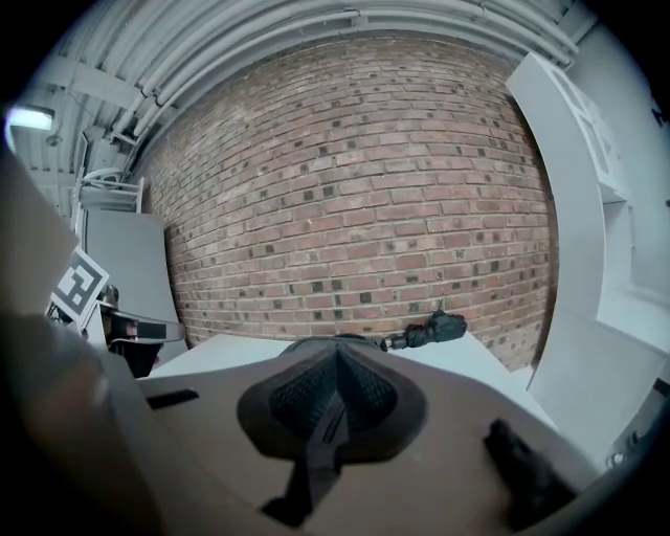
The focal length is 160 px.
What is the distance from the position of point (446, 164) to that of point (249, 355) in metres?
1.114

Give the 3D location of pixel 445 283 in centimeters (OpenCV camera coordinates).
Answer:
(40.9, 6.2, 52.9)

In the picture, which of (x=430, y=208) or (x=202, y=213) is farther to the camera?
(x=202, y=213)

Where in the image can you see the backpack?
[324,342]

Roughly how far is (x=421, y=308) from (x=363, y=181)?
526mm

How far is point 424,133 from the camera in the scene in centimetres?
47.3

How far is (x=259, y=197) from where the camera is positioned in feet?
2.032

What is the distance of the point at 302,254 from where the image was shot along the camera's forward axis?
2.008ft

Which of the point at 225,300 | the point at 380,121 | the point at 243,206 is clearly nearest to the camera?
the point at 380,121

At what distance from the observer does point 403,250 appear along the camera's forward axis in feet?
1.788

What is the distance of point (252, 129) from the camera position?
1.937ft

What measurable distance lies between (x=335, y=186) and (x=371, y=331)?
58.0 centimetres

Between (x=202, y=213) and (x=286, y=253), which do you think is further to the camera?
(x=202, y=213)

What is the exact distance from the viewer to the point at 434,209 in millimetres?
508

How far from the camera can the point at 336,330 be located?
62.2cm

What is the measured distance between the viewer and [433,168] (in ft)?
1.601

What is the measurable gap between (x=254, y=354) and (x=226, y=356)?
141mm

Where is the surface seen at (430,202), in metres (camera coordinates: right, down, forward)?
(0.343, -0.236, 0.508)
